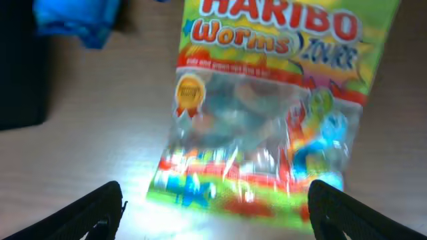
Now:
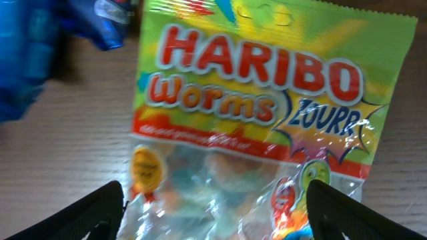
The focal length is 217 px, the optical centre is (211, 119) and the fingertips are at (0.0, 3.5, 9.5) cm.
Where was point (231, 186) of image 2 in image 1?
[255, 106]
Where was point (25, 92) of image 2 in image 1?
[102, 32]
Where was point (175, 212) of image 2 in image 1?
[210, 128]
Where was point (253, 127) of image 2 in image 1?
[273, 58]
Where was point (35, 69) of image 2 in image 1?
[108, 15]
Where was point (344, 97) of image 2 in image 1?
[345, 36]
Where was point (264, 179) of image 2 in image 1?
[281, 101]
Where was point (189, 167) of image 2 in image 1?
[222, 91]
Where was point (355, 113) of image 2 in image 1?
[354, 50]
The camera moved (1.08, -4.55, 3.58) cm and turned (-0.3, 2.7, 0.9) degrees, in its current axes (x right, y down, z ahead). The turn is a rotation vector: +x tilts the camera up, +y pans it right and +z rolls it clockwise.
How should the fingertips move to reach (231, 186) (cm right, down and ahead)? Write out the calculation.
Same point in image 1: (255, 106)
Lens distortion: small
Without the rotation = (255, 106) rotated by (0.3, -2.7, -0.9) degrees = (244, 104)
Parallax in y = 104 - 186 = -82 px
Pixels from centre = 104 - 119 = -15 px
Depth = (focal length * move down - pixels from centre * move ahead) / parallax = (217 * (-4.55) - (-15) * 3.58) / (-82) = (-987.35 - (-53.7)) / (-82) = -933.65 / (-82) = 11.4 cm
Right of the camera = (x - centre x) * depth / focal length = (231 - 211) * 11.4 / 217 = 1.1 cm
Down from the camera = (y - centre y) * depth / focal length = (186 - 119) * 11.4 / 217 = 3.5 cm
Offset = (right, down, depth) - fingertips = (1.1, 3.5, 11.4) - (0.0, 3.5, 9.5) = (1.1, 0.0, 1.9) cm
Between the fingers? no
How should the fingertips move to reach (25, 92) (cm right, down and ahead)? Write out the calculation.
Same point in image 1: (102, 32)
Lens distortion: small
Without the rotation = (102, 32) rotated by (0.3, -2.7, -0.9) degrees = (87, 30)
Parallax in x = 87 - 25 = 62 px
Pixels from centre = 87 - 211 = -124 px
Depth = (focal length * move right - pixels from centre * move ahead) / parallax = (217 * 1.08 - (-124) * 3.58) / 62 = (234.36 - (-443.92)) / 62 = 678.28 / 62 = 10.9 cm
Right of the camera ≈ -9.5 cm
Down from the camera ≈ -1.4 cm
Offset = (right, down, depth) - fingertips = (-9.5, -1.4, 10.9) - (0.0, 3.5, 9.5) = (-9.5, -4.9, 1.4) cm
Between the fingers? no
